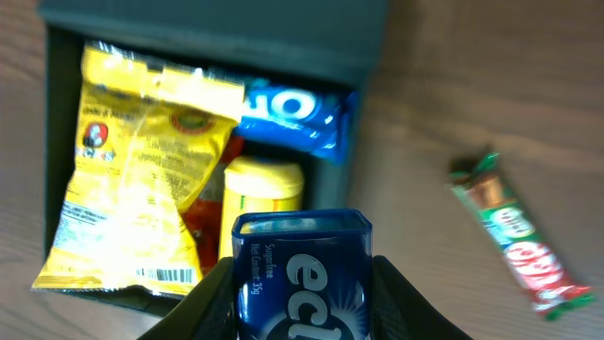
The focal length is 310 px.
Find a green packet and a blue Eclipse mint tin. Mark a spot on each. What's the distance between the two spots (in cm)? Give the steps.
Green packet: pixel (481, 188), depth ≈ 22.0 cm
Blue Eclipse mint tin: pixel (300, 249), depth ≈ 8.3 cm
Offset across the image ≈ 13.2 cm
Depth offset = 22.0 - 8.3 = 13.7 cm
Straight-line distance = √(offset across the image² + depth offset²) = √(13.2² + 13.7²) = 19.0 cm
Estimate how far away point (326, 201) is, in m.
0.255
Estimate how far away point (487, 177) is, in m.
0.220
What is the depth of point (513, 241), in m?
0.225
